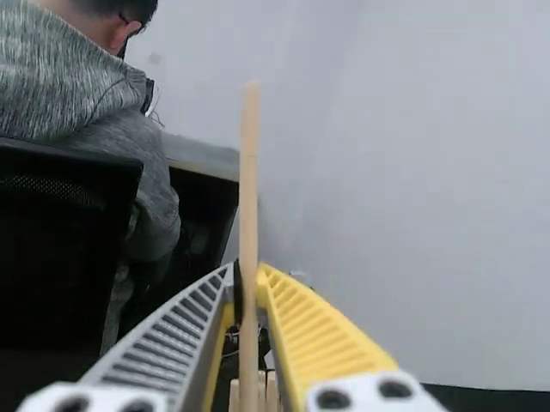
Let me know the depth of the spot at pixel column 173, row 104.
A) 57.9 inches
B) 267.6 inches
C) 124.5 inches
-> A
Which is nearer to the camera, would you say: the spot at pixel column 470, row 155 or the spot at pixel column 91, row 39?
A) the spot at pixel column 470, row 155
B) the spot at pixel column 91, row 39
-> B
What's the straight distance from the spot at pixel column 91, row 39 over to the spot at pixel column 173, row 104?
A) 14.5 inches
B) 65.4 inches
C) 39.6 inches
D) 24.0 inches
-> C
